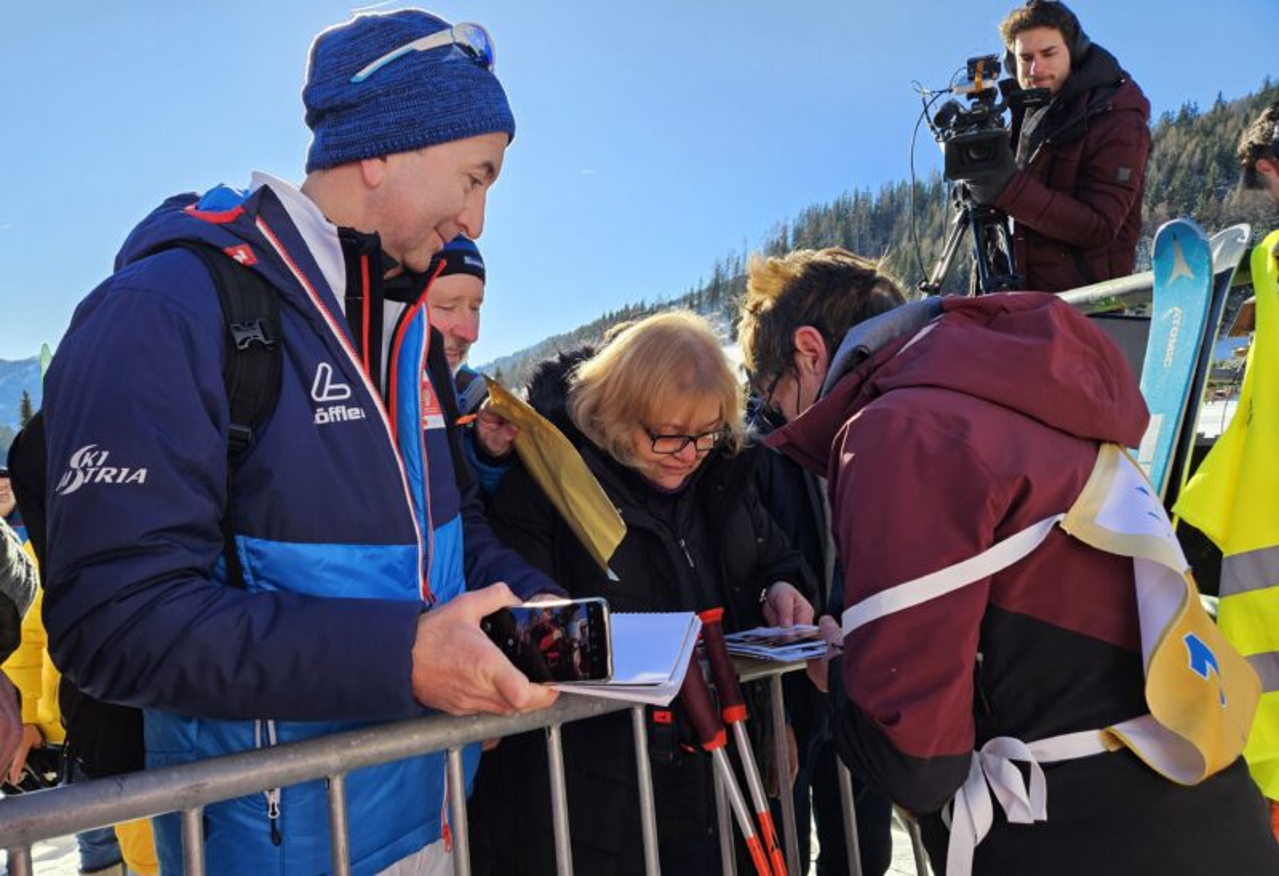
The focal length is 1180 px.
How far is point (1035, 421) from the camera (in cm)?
146.9
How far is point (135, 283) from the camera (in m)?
1.311
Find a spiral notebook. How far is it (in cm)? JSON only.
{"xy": [646, 657], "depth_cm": 150.0}
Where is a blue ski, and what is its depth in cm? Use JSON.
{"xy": [1172, 338], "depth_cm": 240.3}
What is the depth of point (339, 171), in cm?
152.1
